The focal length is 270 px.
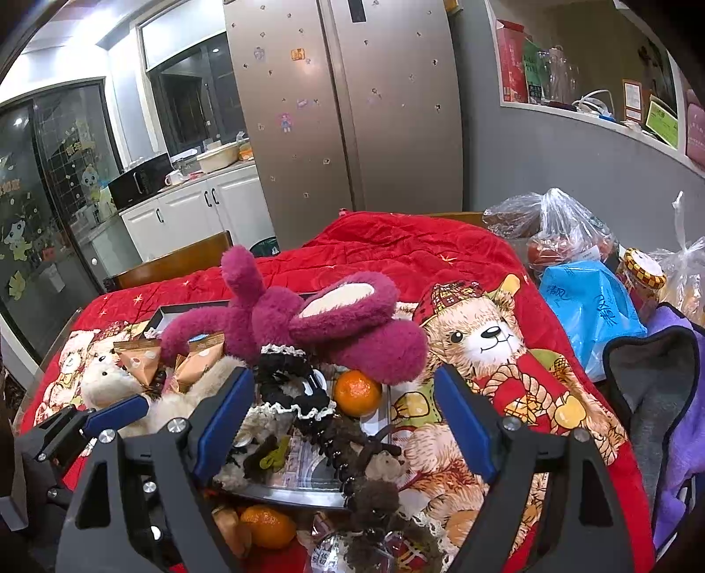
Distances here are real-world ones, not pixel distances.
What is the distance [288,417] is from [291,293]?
0.097 metres

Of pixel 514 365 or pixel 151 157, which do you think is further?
pixel 151 157

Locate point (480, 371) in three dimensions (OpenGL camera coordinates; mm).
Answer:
(123, -70, -218)

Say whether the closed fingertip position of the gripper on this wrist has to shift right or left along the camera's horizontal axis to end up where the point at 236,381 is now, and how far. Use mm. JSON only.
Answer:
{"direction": "left", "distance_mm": 45}

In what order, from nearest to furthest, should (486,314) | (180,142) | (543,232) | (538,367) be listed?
(538,367), (486,314), (543,232), (180,142)

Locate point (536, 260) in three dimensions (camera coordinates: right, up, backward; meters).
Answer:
(0.278, 0.050, -0.321)

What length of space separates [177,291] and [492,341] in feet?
1.565

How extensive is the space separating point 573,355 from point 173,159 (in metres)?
2.299

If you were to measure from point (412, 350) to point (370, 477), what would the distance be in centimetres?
8.6

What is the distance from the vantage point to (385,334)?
0.184 m

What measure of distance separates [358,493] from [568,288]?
0.287 meters

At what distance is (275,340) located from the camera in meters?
0.197

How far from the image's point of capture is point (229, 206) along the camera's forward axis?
5.034 feet

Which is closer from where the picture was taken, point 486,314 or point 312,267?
point 486,314

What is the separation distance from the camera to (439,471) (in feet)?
0.524

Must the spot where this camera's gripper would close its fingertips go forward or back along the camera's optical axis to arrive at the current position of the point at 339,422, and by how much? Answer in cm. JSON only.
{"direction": "forward", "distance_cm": 4.3}

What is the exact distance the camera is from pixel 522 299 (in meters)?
0.258

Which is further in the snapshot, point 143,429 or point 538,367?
point 538,367

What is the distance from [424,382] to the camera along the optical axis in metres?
0.226

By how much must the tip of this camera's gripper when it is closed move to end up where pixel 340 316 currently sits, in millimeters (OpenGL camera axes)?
(-4, 22, -54)

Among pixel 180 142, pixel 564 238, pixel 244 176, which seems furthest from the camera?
pixel 180 142

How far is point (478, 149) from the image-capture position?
0.914 m

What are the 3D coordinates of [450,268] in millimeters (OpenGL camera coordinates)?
(138, 35, -334)

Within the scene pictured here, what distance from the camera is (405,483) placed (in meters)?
0.162

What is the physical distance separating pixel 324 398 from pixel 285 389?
1.18 inches

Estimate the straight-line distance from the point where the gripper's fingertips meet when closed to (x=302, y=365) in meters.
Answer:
0.074

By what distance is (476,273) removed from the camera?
32.5 centimetres
